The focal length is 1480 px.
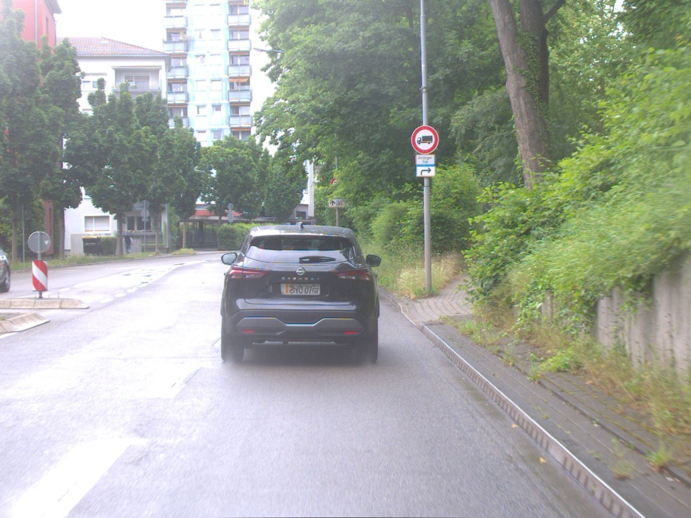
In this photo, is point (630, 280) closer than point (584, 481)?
No

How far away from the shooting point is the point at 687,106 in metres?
13.3

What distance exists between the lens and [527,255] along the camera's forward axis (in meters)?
19.5

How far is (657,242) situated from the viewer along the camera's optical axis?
10.9 meters

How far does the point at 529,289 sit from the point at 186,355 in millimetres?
4270

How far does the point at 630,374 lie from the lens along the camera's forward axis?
11987mm

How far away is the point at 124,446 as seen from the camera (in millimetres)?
10425

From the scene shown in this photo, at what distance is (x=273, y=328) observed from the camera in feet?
52.4

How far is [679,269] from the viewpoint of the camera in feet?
34.8

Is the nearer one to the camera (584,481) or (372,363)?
(584,481)

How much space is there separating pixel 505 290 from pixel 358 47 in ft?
66.2

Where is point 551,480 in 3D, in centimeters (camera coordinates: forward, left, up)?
(912, -127, -136)

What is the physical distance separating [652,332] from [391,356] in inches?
206

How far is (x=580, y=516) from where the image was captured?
314 inches

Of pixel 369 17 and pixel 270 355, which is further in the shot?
pixel 369 17

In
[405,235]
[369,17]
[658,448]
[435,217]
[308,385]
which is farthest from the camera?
[405,235]

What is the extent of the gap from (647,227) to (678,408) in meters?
1.60

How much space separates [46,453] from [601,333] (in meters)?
5.86

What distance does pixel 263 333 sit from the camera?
1605 cm

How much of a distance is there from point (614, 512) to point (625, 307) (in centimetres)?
498

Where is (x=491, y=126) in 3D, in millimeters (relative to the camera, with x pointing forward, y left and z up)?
(38392, -3784, 3412)

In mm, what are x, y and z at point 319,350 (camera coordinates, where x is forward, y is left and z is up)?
(16031, 284, -988)

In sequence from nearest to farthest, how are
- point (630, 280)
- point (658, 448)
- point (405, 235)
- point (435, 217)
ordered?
point (658, 448) < point (630, 280) < point (435, 217) < point (405, 235)
